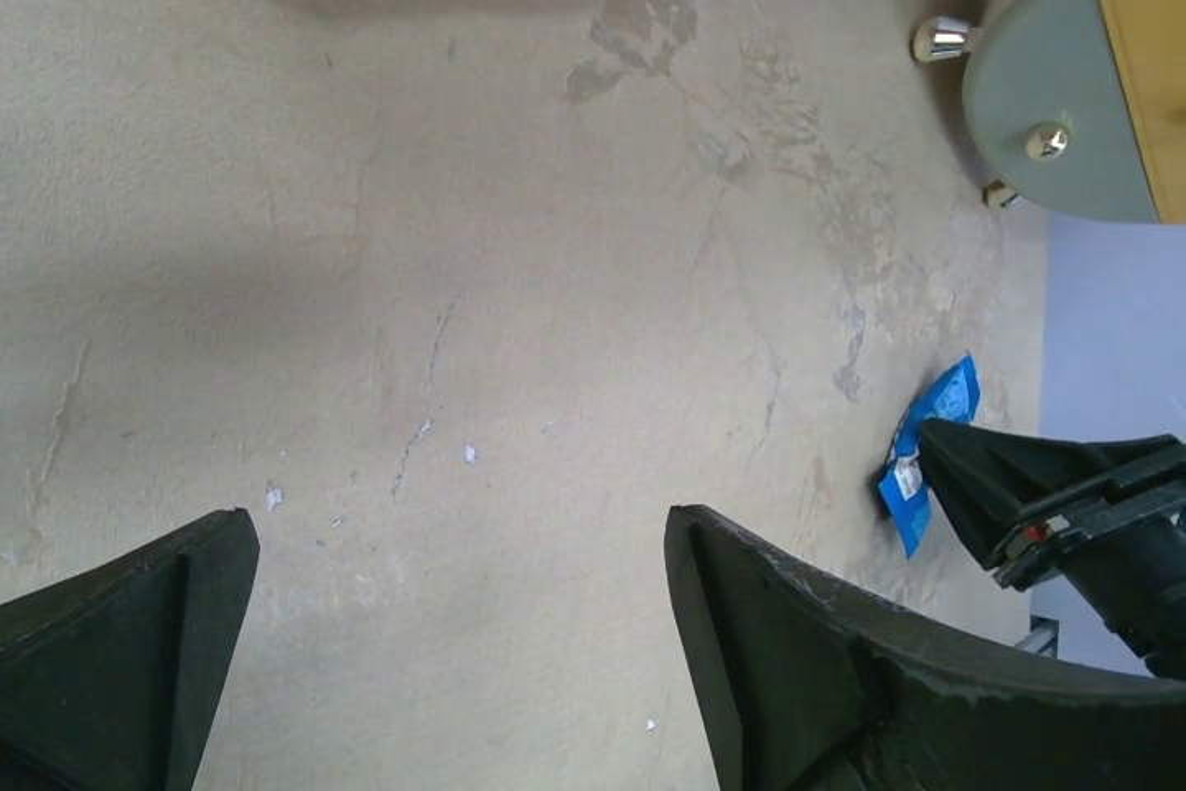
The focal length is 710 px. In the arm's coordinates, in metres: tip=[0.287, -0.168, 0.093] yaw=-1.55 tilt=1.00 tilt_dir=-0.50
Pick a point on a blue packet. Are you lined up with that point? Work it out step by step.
Blue packet: at (951, 399)
Where the gripper would land if lowered straight down: (305, 481)
Error right in the picture: about 0.436 m
Error up in the picture: about 0.022 m
Picture right, in the arm's axes = (cos(yaw), sin(yaw)) = (cos(-1.55), sin(-1.55)) = (0.021, -1.000)
Picture up, in the arm's axes = (-sin(yaw), cos(yaw)) = (1.000, 0.021)
Move = error right * picture right + error up * picture up = 0.436 * (0.021, -1.000) + 0.022 * (1.000, 0.021) = (0.031, -0.436) m
Goal = tip + move = (0.287, -0.168) + (0.031, -0.436) = (0.318, -0.604) m
Distance to move = sqrt(0.031^2 + (-0.436)^2) = 0.437 m
Lined up (within 0.02 m)? 0.437 >= 0.02, so no
